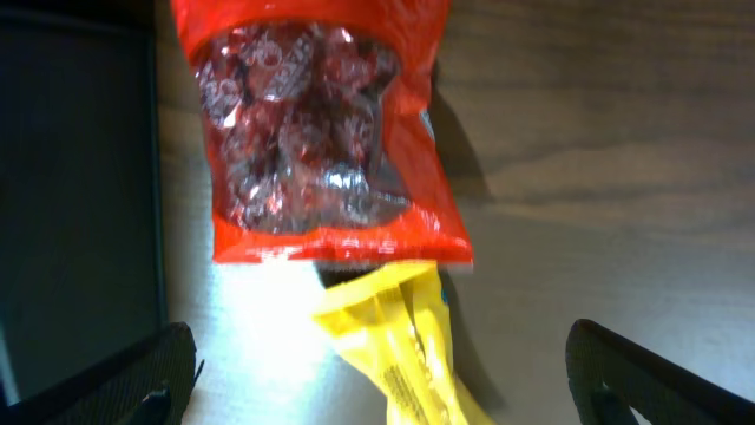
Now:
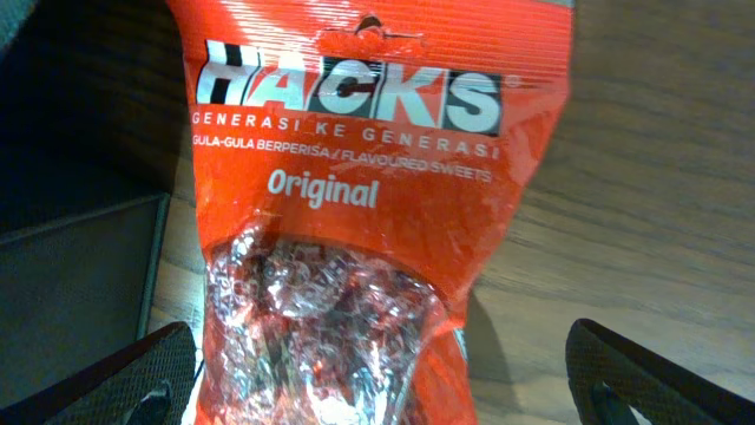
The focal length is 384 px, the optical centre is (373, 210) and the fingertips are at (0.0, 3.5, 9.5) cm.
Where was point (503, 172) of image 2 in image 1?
out of view
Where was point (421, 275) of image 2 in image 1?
[378, 35]
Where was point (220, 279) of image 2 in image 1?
[209, 86]
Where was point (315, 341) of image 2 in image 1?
[299, 127]
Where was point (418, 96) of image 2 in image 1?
out of view
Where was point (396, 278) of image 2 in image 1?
[356, 43]
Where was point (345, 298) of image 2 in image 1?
[315, 73]
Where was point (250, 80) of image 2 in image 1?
out of view
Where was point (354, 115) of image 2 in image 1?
out of view
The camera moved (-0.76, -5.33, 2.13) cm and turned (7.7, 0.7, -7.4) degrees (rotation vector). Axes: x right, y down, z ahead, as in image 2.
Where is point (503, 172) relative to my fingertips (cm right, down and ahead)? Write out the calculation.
In image 1: out of view, so can't triangulate
Depth: about 11.1 cm
Right of the camera = (x - centre x) * depth / focal length = (503 - 373) * 11.1 / 384 = 3.8 cm
Down from the camera = (y - centre y) * depth / focal length = (172 - 210) * 11.1 / 384 = -1.1 cm
From the fingertips = (right, down, depth) - fingertips = (3.8, -1.1, 11.1) - (0.0, 3.5, 9.5) = (3.8, -4.6, 1.6) cm
Would closing now pinch that exact spot? no
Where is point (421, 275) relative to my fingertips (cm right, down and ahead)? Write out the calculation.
In image 1: (378, 35)
Lens distortion: small
With the camera's turn undone = (378, 35) rotated by (-7.7, -0.7, 7.4) degrees = (391, 96)
Shift in y = 96 - 275 = -179 px
Pixels from centre = 96 - 210 = -114 px
Depth = (focal length * move down - pixels from centre * move ahead) / shift = (384 * (-5.33) - (-114) * 2.13) / (-179) = (-2046.72 - (-242.82)) / (-179) = -1803.9 / (-179) = 10.1 cm
Right of the camera = (x - centre x) * depth / focal length = (421 - 373) * 10.1 / 384 = 1.3 cm
Down from the camera = (y - centre y) * depth / focal length = (275 - 210) * 10.1 / 384 = 1.7 cm
From the fingertips = (right, down, depth) - fingertips = (1.3, 1.7, 10.1) - (0.0, 3.5, 9.5) = (1.3, -1.8, 0.6) cm
Would closing now pinch that exact spot? maybe
